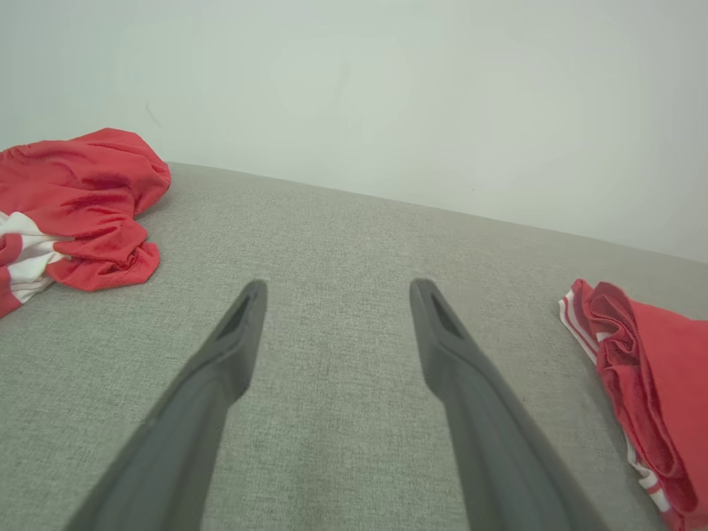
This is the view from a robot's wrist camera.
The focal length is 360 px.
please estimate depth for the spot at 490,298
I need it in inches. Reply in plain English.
I'd estimate 12.5 in.
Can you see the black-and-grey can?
No.
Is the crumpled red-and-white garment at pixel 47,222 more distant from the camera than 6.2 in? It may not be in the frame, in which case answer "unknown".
Yes.
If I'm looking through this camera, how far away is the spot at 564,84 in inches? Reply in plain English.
About 23.5 in from the camera.
